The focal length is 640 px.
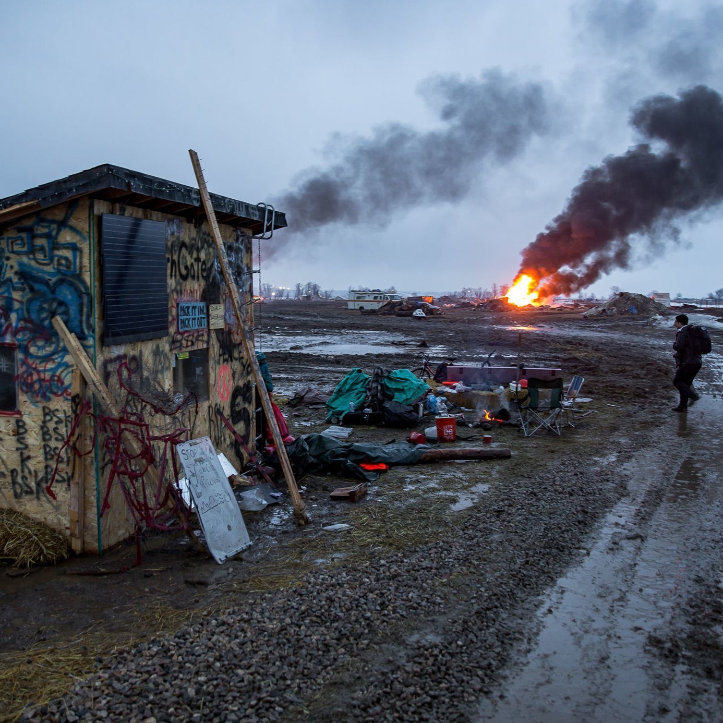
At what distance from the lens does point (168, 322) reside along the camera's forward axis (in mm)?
7503

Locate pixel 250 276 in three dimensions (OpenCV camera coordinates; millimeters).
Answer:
(-1701, -1293, 9716)

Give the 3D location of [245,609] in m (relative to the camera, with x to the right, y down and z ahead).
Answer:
(-0.94, 2.01, 5.14)

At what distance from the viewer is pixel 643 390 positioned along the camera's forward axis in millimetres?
17479

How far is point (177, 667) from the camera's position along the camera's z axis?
4203 mm

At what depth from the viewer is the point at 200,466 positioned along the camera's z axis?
6.77 meters

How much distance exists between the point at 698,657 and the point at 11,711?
4.63 m

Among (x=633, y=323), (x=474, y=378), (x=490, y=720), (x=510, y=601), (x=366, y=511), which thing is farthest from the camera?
(x=633, y=323)

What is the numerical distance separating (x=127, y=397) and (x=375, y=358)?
63.3 ft

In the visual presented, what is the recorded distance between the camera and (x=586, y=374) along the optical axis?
69.2 feet

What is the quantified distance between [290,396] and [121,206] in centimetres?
981

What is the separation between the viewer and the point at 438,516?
24.8ft

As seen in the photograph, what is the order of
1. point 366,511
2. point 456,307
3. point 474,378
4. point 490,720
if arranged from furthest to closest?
point 456,307
point 474,378
point 366,511
point 490,720

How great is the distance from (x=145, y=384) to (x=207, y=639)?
130 inches

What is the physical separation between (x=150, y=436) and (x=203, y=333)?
6.62 ft

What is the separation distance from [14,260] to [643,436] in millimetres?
10553

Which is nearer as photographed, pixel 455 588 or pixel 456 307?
pixel 455 588

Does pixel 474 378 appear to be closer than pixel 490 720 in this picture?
No

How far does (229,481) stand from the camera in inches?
324

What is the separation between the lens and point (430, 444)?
1130cm

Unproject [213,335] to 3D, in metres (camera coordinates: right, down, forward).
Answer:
(-2.00, -0.35, 8.57)

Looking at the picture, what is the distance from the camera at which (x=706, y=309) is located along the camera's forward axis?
62943 mm

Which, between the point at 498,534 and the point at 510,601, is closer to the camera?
the point at 510,601
